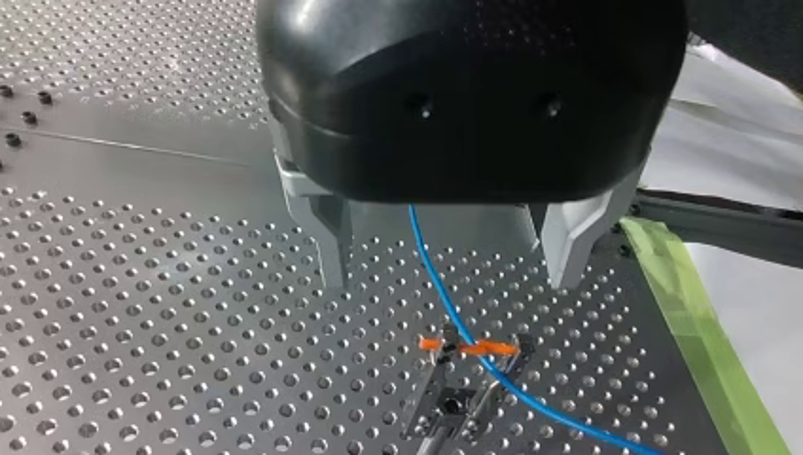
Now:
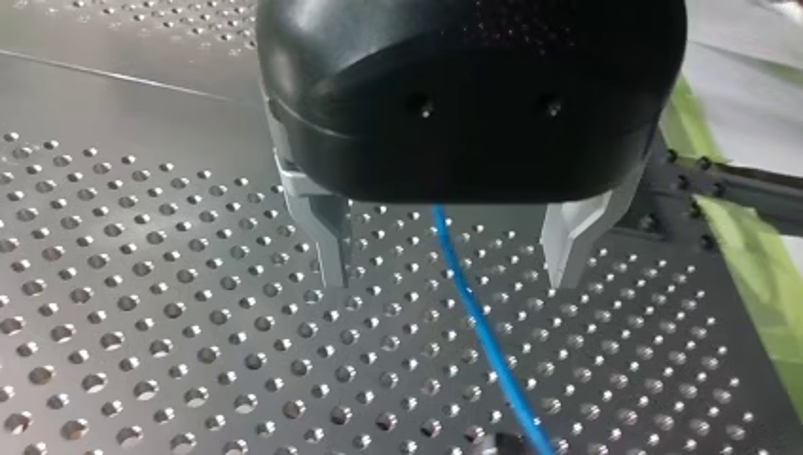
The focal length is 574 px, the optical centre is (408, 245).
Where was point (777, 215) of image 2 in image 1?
[683, 226]
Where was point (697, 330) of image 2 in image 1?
[616, 316]
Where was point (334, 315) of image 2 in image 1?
[347, 319]
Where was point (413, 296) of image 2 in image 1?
[403, 302]
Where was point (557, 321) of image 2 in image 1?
[511, 315]
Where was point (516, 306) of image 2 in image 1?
[478, 306]
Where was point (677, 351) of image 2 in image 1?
[600, 332]
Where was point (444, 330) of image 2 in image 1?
[427, 325]
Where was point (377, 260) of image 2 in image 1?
[375, 278]
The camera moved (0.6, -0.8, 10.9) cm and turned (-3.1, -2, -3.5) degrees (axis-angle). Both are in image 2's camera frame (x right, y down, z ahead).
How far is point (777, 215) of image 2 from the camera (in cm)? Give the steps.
Match in image 1: (683, 226)
Lens distortion: small
Without the rotation = (683, 226) rotated by (3.1, 2, 3.5) degrees = (710, 212)
Disparity in x = 710 - 777 = -67 px
Pixels from centre = 710 - 408 = 302 px
Depth = (focal length × move right - pixels from centre × move ahead) / disparity = (574 × 0.6 - 302 × 10.9) / (-67) = (344.4 - 3291.8) / (-67) = -2947.4 / (-67) = 44.0 cm
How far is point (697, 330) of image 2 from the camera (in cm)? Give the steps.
Match in image 1: (616, 316)
Lens distortion: small
Without the rotation = (616, 316) rotated by (3.1, 2, 3.5) degrees = (634, 299)
Disparity in x = 634 - 697 = -63 px
Pixels from centre = 634 - 408 = 226 px
Depth = (focal length × move right - pixels from centre × move ahead) / disparity = (574 × 0.6 - 226 × 10.9) / (-63) = (344.4 - 2463.4) / (-63) = -2119 / (-63) = 33.6 cm
